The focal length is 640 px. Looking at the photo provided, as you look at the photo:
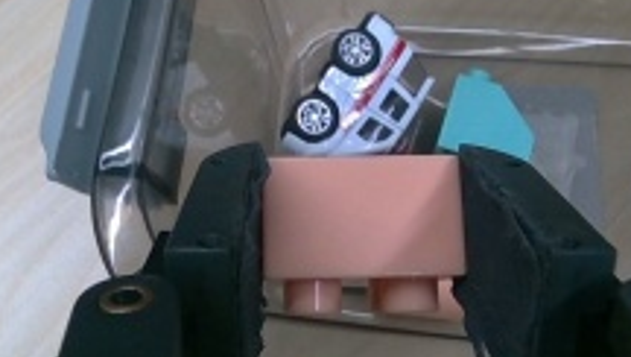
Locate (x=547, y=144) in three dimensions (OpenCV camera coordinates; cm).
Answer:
(9.3, -1.4, 25.4)

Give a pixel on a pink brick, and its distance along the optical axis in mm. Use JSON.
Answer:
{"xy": [363, 215], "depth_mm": 110}

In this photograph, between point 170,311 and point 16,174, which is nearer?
point 170,311

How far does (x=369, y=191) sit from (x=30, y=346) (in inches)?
7.44

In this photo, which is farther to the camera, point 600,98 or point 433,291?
point 600,98

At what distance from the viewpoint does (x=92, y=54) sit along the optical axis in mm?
153

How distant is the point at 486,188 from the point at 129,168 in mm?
69

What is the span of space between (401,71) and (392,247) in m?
0.129

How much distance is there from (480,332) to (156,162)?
72mm

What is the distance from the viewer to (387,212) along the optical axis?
4.35 inches

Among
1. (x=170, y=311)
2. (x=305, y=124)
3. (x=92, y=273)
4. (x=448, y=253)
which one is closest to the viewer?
(x=170, y=311)

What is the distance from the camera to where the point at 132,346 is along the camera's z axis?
0.212ft

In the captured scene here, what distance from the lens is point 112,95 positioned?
132mm

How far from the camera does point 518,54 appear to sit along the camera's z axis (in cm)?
26.8

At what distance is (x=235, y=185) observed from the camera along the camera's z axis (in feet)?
0.308

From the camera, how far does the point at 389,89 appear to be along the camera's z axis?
22.4cm

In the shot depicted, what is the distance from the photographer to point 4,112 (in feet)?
0.899

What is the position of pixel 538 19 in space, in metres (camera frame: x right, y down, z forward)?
(0.097, -0.069, 0.274)
